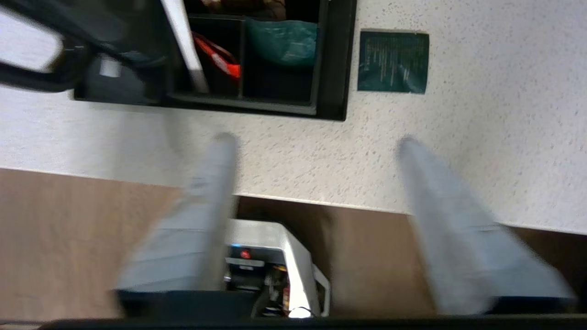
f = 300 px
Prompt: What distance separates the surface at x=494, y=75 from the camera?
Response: 33.9 centimetres.

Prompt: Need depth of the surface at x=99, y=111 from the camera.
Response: 38.3 centimetres.

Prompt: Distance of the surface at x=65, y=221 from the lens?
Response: 128.2 centimetres.

